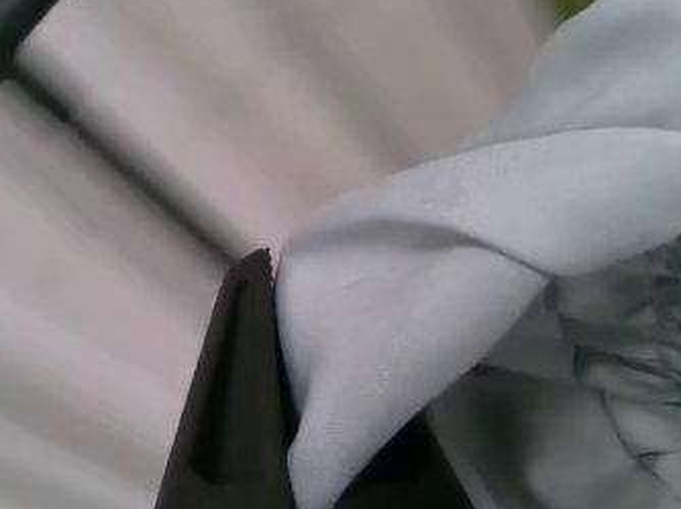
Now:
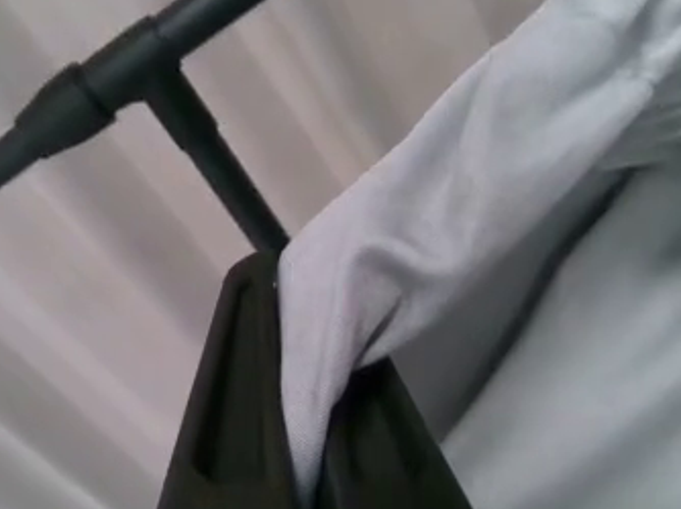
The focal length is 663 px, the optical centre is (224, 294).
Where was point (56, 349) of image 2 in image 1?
[27, 336]
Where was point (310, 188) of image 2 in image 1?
[248, 129]
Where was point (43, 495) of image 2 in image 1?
[48, 479]
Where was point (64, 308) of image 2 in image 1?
[26, 295]
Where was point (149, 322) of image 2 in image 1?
[115, 293]
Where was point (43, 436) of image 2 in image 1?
[35, 423]
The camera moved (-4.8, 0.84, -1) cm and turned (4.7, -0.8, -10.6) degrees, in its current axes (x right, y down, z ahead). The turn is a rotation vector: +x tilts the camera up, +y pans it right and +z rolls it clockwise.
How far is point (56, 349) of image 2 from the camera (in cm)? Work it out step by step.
In image 1: (27, 336)
Lens distortion: small
Corrected for the turn = (27, 336) rotated by (-4.7, 0.8, 10.6) degrees = (26, 354)
Shift in x = 26 - 56 = -30 px
Pixels from centre = 26 - 224 = -198 px
Depth = (focal length * move right - pixels from centre * move ahead) / shift = (663 * (-4.8) - (-198) * (-1)) / (-30) = (-3182.4 - 198) / (-30) = -3380.4 / (-30) = 112.7 cm
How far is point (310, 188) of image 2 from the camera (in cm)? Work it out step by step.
In image 1: (248, 129)
Lens distortion: small
Corrected for the turn = (248, 129) rotated by (-4.7, 0.8, 10.6) degrees = (281, 193)
Shift in x = 281 - 310 = -29 px
Pixels from centre = 281 - 224 = 57 px
Depth = (focal length * move right - pixels from centre * move ahead) / shift = (663 * (-4.8) - 57 * (-1)) / (-29) = (-3182.4 - (-57)) / (-29) = -3125.4 / (-29) = 107.8 cm
